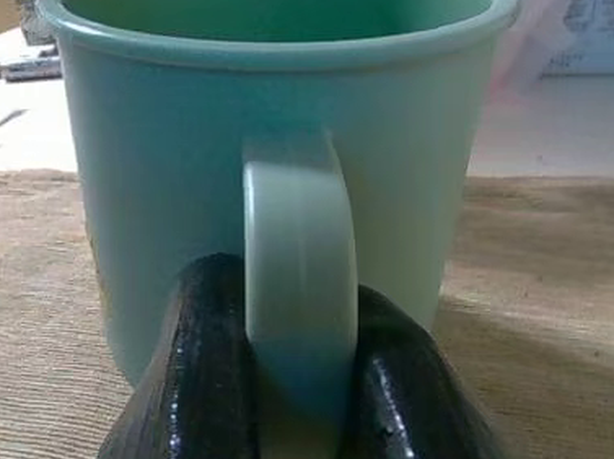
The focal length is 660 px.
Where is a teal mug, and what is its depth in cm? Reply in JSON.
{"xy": [274, 103], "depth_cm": 8.8}
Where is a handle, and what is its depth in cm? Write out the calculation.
Location: (300, 249)
Endpoints: (246, 309), (355, 307)
Size in the image = √((355 − 246)² + (309 − 307)²) = 109 px
Actual size ≈ 1.2 cm
Depth = focal length × actual size ÷ size in the image = 660 × 1.2 ÷ 109 = 7.3 cm
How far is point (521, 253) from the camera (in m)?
0.188
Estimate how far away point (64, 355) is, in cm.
17.0
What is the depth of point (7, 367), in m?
0.169
